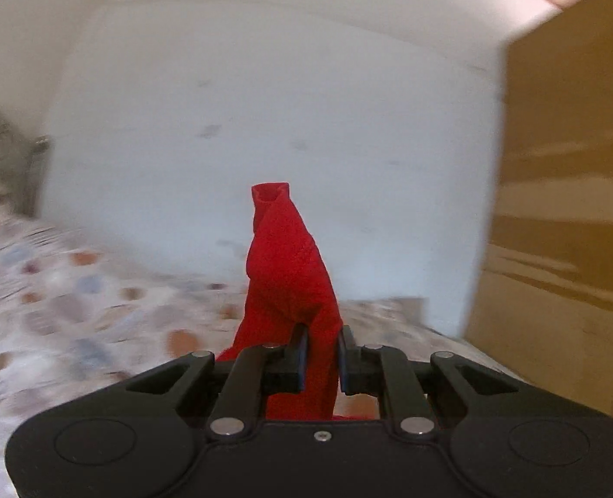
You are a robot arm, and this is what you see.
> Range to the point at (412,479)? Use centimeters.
4.3 centimeters
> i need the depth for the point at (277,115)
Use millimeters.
1349 millimeters
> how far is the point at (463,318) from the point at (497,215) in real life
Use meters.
0.553 meters
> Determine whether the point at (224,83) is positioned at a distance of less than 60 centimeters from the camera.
no
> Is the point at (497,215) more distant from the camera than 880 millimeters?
yes
